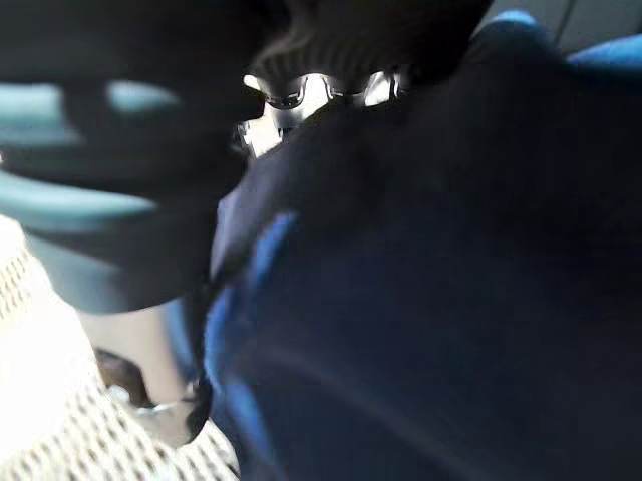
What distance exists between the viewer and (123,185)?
6.1cm

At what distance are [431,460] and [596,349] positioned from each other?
50mm

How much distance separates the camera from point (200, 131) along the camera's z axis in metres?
0.063

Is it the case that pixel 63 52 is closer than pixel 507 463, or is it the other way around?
pixel 63 52

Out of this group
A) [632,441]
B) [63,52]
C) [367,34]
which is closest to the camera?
[63,52]

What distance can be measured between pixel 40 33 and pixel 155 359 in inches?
2.68

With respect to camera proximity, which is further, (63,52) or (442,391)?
(442,391)

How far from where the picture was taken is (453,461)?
0.077m

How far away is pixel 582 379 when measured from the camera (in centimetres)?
7.8

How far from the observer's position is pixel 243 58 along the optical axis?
0.204ft

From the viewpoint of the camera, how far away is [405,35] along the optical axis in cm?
10.3

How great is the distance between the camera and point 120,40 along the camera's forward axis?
49 millimetres

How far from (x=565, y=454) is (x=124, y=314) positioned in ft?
0.352

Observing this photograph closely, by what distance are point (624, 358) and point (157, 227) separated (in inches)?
4.49

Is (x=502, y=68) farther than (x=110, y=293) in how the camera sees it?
Yes

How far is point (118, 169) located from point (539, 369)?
0.107 meters

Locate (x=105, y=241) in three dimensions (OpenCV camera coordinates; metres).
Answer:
(-0.041, -0.003, 0.065)

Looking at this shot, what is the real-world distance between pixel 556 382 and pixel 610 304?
2.6cm

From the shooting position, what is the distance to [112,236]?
65 millimetres

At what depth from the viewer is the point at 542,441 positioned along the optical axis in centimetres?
7.4

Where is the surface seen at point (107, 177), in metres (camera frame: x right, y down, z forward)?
(-0.037, -0.015, 0.060)

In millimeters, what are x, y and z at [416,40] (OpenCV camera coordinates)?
(37, -72, 106)

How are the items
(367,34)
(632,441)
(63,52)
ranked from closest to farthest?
(63,52) < (632,441) < (367,34)
